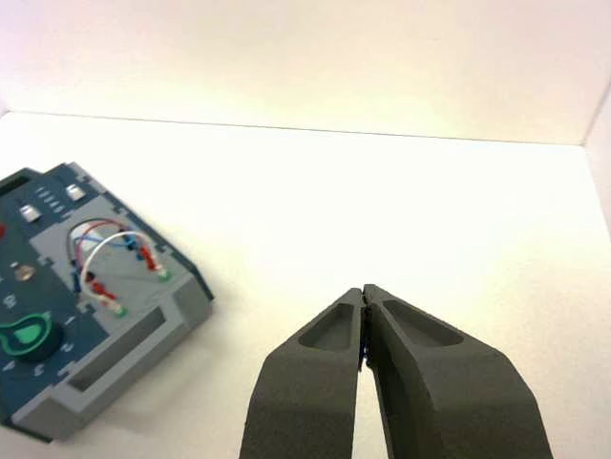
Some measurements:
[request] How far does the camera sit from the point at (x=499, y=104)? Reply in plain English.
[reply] From where the picture was taken, the point at (x=499, y=104) is about 62.0 cm away.
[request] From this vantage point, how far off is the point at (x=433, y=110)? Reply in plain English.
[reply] From where the picture was taken, the point at (x=433, y=110) is about 65.7 cm away.
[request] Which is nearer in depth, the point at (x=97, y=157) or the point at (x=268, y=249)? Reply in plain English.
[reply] Comparing the point at (x=97, y=157) with the point at (x=268, y=249), the nearer to the camera is the point at (x=268, y=249).
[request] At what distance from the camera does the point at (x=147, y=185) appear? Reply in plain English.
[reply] The distance between the camera and the point at (x=147, y=185) comes out to 69.6 cm.
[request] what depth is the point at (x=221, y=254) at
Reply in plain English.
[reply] The point at (x=221, y=254) appears at a camera distance of 58.3 cm.
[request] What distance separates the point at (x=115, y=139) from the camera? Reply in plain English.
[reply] In this image, the depth of the point at (x=115, y=139) is roughly 79.1 cm.
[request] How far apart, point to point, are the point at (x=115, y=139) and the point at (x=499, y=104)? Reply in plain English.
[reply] As the crow flies, the point at (x=115, y=139) to the point at (x=499, y=104) is 68.7 cm.
